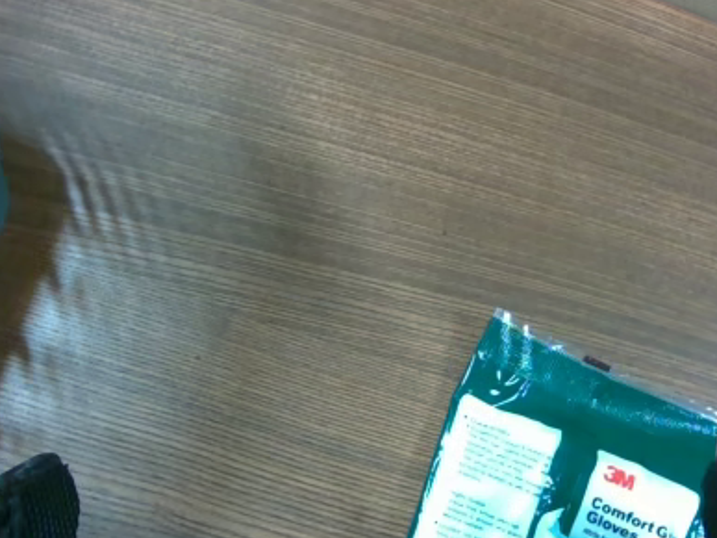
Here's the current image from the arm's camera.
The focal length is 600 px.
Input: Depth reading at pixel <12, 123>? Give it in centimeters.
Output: 31.7
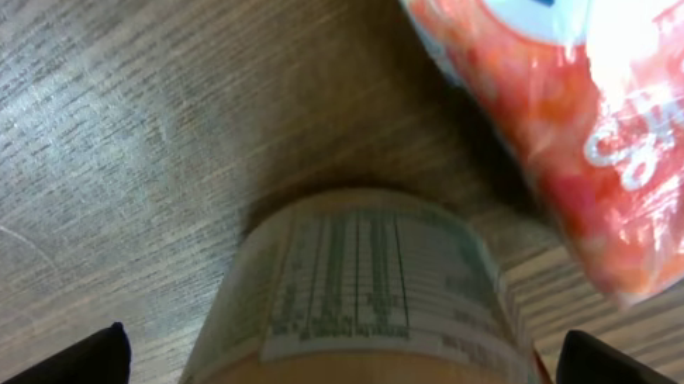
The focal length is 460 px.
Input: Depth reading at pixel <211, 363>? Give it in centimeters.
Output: 6.7
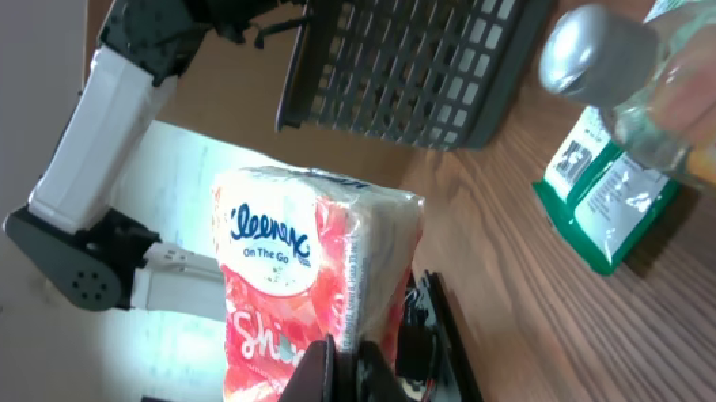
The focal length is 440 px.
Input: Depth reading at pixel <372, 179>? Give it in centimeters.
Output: 99.7
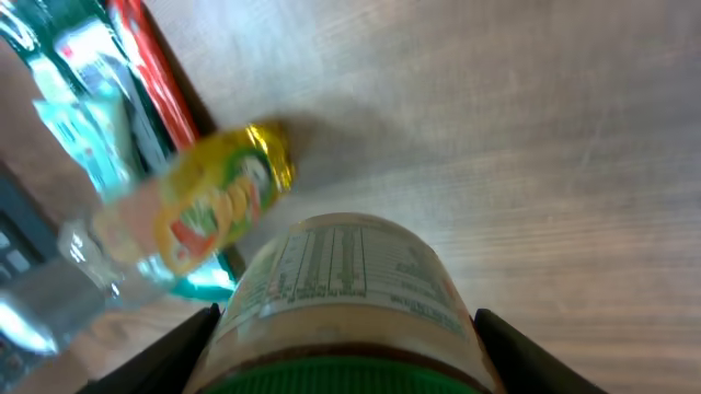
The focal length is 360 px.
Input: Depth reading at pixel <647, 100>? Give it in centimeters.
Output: 15.4
